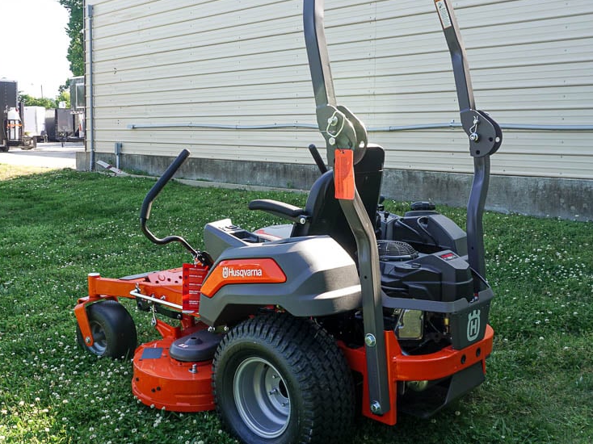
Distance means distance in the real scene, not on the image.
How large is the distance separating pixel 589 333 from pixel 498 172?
13.8ft

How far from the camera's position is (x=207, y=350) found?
3.52 metres

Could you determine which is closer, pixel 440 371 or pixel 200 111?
pixel 440 371

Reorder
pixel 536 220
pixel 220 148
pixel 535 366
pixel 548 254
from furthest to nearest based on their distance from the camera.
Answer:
pixel 220 148, pixel 536 220, pixel 548 254, pixel 535 366

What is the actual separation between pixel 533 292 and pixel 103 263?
166 inches

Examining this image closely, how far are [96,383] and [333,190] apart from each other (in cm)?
191

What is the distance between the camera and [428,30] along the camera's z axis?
8.91m

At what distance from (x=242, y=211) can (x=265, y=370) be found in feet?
19.7

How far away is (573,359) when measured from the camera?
4111 millimetres

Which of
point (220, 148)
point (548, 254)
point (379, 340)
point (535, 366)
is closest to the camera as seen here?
point (379, 340)

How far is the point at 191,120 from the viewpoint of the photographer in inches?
513

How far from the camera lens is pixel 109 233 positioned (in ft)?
27.6

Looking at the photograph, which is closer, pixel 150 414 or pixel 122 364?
pixel 150 414

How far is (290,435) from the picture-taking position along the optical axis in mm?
2918

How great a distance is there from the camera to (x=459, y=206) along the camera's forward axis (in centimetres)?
870

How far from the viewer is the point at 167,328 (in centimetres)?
394

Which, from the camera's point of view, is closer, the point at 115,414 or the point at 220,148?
the point at 115,414

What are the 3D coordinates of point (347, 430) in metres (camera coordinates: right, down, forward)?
(0.23, 0.92, 2.93)

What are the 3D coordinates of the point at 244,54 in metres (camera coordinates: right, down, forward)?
(-0.94, -3.03, 11.75)

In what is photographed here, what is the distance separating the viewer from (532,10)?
793 cm

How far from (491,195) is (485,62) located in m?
1.74

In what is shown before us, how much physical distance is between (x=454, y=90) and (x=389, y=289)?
616 centimetres

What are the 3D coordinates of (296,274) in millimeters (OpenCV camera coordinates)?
(-1, 228, 2846)
